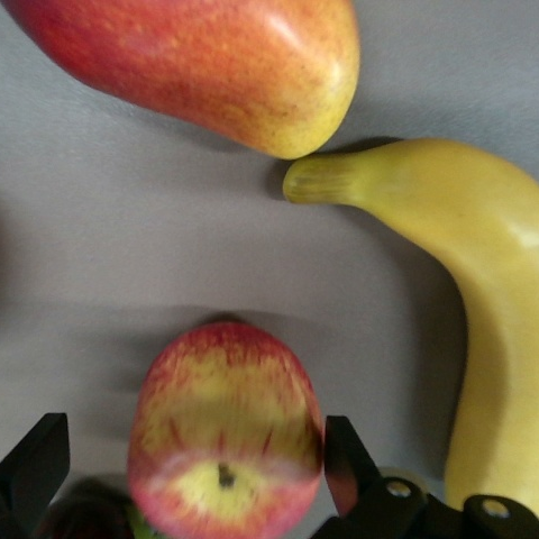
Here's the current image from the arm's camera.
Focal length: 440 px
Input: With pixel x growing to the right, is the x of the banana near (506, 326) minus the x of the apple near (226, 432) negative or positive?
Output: positive
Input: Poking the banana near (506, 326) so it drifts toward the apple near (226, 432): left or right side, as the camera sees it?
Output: right
